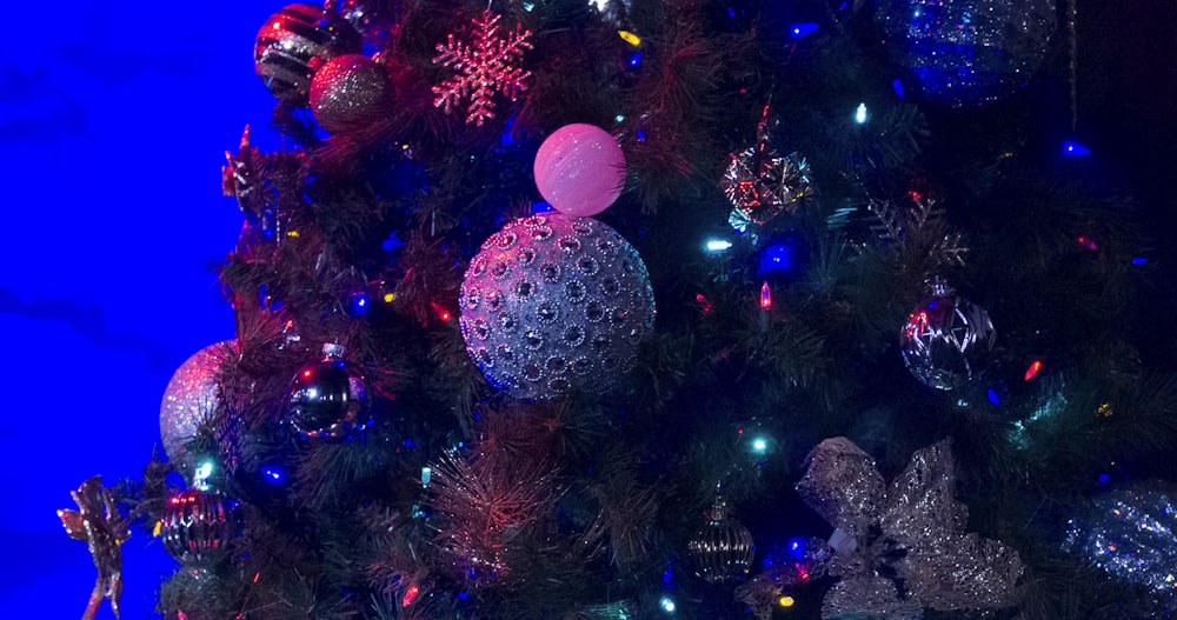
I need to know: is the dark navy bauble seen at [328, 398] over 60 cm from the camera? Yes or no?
Yes.
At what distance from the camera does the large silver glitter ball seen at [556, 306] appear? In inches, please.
36.4 in.
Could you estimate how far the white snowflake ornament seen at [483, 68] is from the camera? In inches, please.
39.8 in.
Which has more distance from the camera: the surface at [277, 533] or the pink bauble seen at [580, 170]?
The surface at [277, 533].
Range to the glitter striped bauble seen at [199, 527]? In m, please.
1.020 m.
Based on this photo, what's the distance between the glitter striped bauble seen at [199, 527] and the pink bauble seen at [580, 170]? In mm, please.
436 mm.
